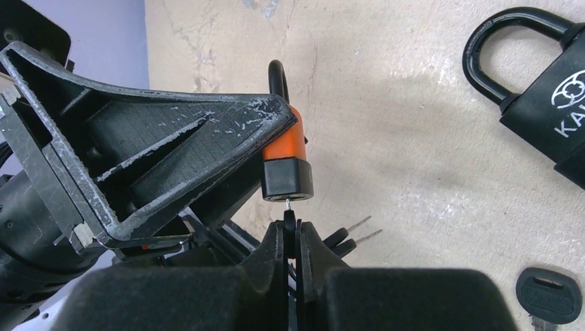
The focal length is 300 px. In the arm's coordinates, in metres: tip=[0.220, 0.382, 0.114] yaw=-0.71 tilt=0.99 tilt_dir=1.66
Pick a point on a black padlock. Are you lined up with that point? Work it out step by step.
Black padlock: at (551, 117)
Spot straight below the gripper: (397, 188)
Gap right in the picture: about 0.083 m
Gap up in the picture: about 0.052 m
Picture right, in the arm's axes = (cos(yaw), sin(yaw)) = (cos(-0.71), sin(-0.71)) = (0.758, -0.652)
Picture up, in the arm's axes = (-sin(yaw), cos(yaw)) = (0.652, 0.758)
Move = gap right * picture right + gap up * picture up = 0.083 * (0.758, -0.652) + 0.052 * (0.652, 0.758) = (0.097, -0.015) m
New position = tip + move = (0.220, 0.382) + (0.097, -0.015) = (0.317, 0.367) m
Distance to move = sqrt(0.097^2 + (-0.015)^2) = 0.098 m
Lined up (within 0.02 m)? 0.098 >= 0.02, so no
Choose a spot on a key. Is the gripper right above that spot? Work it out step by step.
Key: at (290, 215)
Spot straight below the gripper: (397, 188)
Gap right in the picture: about 0.008 m (measured parallel to the ground, though from here the point appears left of the landing spot)
Gap up in the picture: about 0.008 m (measured parallel to the ground, though from here the point appears below the landing spot)
Picture right, in the arm's axes = (cos(yaw), sin(yaw)) = (cos(-0.71), sin(-0.71)) = (0.758, -0.652)
Picture up, in the arm's axes = (-sin(yaw), cos(yaw)) = (0.652, 0.758)
Move = gap right * picture right + gap up * picture up = 0.008 * (0.758, -0.652) + 0.008 * (0.652, 0.758) = (0.011, 0.001) m
New position = tip + move = (0.220, 0.382) + (0.011, 0.001) = (0.231, 0.383) m
Distance to move = sqrt(0.011^2 + 0.001^2) = 0.011 m
Lined up (within 0.02 m)? 0.011 < 0.02, so yes
